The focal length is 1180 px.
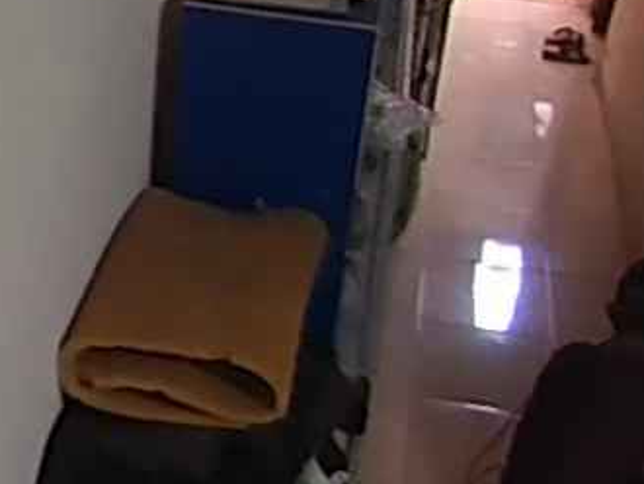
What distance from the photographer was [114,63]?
1.862 meters

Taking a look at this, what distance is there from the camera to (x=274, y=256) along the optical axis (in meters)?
1.768

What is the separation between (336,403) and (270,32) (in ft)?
2.141

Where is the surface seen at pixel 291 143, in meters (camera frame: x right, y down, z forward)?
(-0.048, -0.151, 1.832)

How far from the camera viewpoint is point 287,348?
162.4 cm

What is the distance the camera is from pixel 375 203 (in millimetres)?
2468

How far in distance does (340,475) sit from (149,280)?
1.661 ft

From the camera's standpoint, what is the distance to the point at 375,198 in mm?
2460

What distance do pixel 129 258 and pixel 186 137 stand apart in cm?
25.2

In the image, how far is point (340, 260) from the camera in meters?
2.051

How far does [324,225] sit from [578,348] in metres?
1.070

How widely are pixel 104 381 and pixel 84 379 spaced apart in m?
0.027

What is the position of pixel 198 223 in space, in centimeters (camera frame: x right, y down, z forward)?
(-19.1, -2.9, 181.8)

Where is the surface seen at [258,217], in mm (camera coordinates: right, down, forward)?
(-100, -38, 1857)

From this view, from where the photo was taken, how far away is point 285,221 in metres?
1.842

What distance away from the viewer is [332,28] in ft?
5.524

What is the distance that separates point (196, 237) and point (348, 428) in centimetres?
49.1

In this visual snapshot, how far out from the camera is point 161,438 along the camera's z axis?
5.141ft
